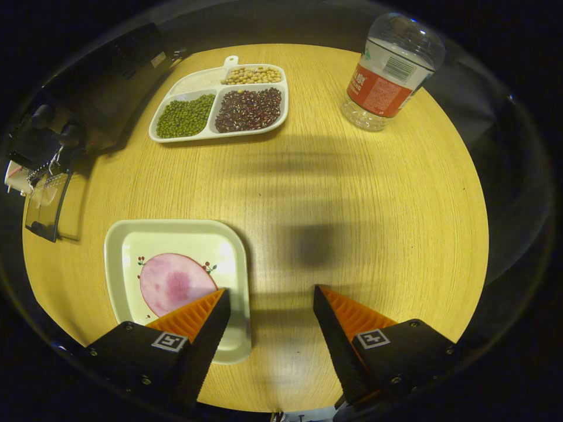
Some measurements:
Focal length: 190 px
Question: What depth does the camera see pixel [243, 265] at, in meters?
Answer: 0.134 meters

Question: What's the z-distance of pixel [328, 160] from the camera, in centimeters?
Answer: 16.5 centimeters

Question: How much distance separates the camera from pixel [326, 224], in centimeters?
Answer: 15.2 centimeters

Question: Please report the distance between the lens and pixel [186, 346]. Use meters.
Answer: 0.056 meters

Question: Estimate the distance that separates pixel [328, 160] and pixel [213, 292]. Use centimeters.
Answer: 16.1 centimeters

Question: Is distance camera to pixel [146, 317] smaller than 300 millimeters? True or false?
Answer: True

